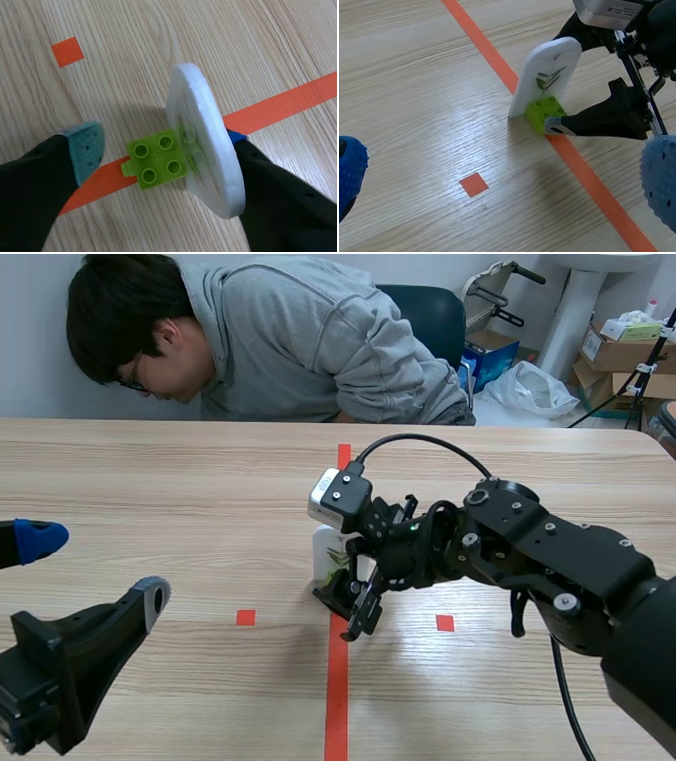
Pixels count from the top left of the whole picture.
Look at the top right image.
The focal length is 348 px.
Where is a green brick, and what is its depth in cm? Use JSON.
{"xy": [546, 114], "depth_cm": 34.8}
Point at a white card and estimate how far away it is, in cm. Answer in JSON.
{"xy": [549, 77], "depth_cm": 32.8}
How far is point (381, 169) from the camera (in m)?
0.32
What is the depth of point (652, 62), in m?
0.26
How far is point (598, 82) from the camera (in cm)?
40.0
